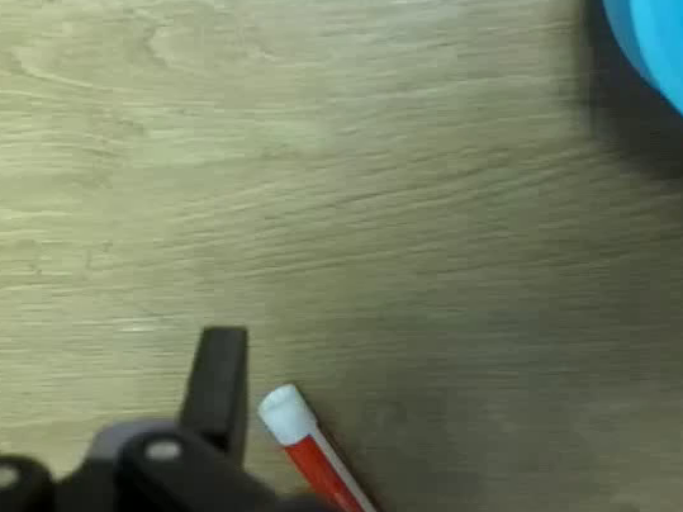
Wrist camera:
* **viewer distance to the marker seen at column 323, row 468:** 372 millimeters
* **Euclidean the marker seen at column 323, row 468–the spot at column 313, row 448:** 10 millimeters
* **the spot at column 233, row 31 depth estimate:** 319 millimeters
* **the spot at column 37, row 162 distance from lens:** 339 millimeters
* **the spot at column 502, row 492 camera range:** 390 millimeters
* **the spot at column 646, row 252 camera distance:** 343 millimeters
